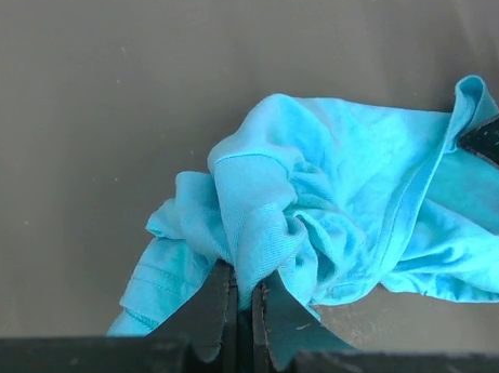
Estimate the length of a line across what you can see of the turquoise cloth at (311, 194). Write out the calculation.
Real span ≈ 14.6 cm
Opposite edges: (303, 98), (321, 304)
Apparent span = √((321 - 303)² + (304 - 98)²) = 207 px
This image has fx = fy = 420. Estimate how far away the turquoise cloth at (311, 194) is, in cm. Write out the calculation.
Depth = focal length · real span / apparent span = 420 · 14.6 / 207 = 29.6 cm
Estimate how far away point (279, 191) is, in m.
0.155
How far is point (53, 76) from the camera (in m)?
0.294
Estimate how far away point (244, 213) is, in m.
0.141
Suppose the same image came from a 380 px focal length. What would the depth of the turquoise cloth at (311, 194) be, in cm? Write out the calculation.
Depth = focal length · real span / apparent span = 380 · 14.6 / 207 = 26.8 cm
